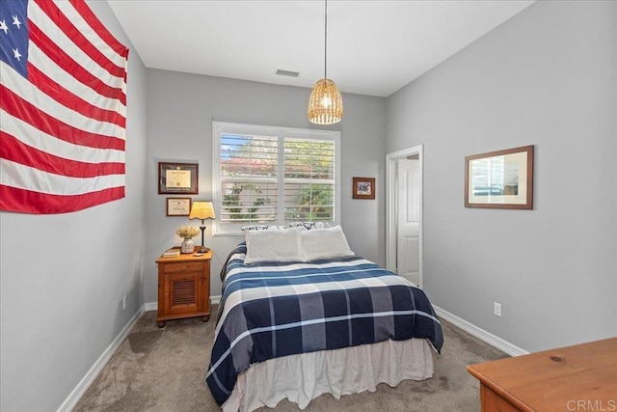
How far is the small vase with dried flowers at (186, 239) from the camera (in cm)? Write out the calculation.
Opposite edges: (188, 225), (188, 253)
Actual size ~ 33.4 cm
Size in pixels = 253 - 225 = 28 px
Focal length ~ 290 px
Depth = focal length * actual size / size in pixels = 290 * 33.4 / 28 = 345.9 cm
